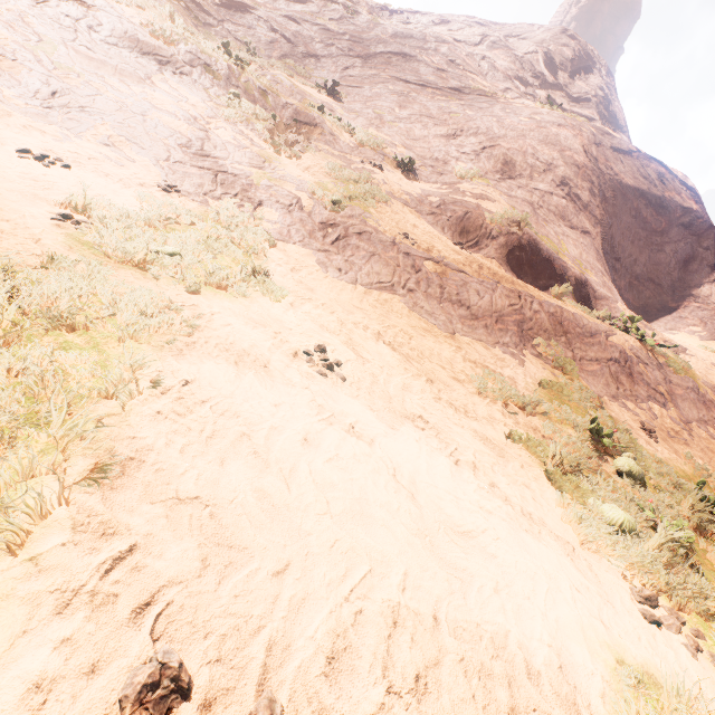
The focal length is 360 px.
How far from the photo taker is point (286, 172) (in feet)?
27.5

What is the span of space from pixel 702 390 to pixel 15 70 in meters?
17.4

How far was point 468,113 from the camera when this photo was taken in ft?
50.6

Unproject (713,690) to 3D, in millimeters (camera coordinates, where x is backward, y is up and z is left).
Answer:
(-2289, -2135, -2278)

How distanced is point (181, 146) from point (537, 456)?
8834mm

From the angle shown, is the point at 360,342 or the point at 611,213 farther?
the point at 611,213

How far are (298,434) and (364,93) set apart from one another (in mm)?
18780

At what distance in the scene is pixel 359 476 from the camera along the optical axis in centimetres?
261

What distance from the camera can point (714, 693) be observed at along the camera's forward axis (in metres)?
2.07

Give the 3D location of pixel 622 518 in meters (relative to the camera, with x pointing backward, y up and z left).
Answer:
(-3.43, -1.55, -2.54)

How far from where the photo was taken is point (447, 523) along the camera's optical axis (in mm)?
2592

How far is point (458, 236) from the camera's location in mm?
10164

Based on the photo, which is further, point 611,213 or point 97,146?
point 611,213

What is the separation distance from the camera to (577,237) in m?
13.4

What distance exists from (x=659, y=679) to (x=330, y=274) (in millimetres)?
6237

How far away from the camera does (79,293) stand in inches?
117

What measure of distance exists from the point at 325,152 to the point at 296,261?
224 inches

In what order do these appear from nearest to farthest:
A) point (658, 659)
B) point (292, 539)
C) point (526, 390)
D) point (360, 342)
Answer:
point (292, 539) → point (658, 659) → point (360, 342) → point (526, 390)

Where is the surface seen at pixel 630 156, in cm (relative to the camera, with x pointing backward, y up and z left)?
(-1689, 947, -1291)

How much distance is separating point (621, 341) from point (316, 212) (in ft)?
25.8

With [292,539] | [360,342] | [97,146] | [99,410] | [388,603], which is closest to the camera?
[388,603]

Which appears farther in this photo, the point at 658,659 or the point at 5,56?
the point at 5,56

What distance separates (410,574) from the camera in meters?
2.05
